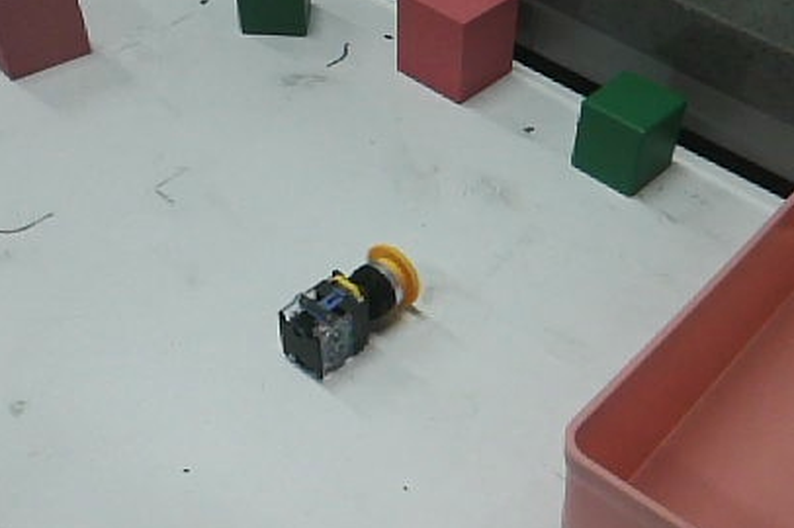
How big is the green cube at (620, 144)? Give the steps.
Physical size ≈ 6.8 cm
Edge pixels: (604, 182), (649, 80)
Size in the image = √((649 - 604)² + (182 - 80)²) = 111 px
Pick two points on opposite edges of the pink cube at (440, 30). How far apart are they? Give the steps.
Physical size ≈ 7.9 cm
Edge pixels: (400, 29), (515, 33)
Size in the image = √((515 - 400)² + (33 - 29)²) = 115 px
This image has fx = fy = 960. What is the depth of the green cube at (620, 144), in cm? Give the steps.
Distance from the camera = focal length × physical size / size in the image = 960 × 6.8 / 111 = 58.8 cm
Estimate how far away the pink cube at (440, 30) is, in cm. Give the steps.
Distance from the camera = focal length × physical size / size in the image = 960 × 7.9 / 115 = 65.9 cm
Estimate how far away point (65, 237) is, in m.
0.567
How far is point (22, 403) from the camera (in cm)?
48.8
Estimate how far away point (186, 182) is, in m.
0.606
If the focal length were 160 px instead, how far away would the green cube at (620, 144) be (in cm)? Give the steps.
Distance from the camera = focal length × physical size / size in the image = 160 × 6.8 / 111 = 9.8 cm
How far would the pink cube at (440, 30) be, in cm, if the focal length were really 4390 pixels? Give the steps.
Distance from the camera = focal length × physical size / size in the image = 4390 × 7.9 / 115 = 301.6 cm
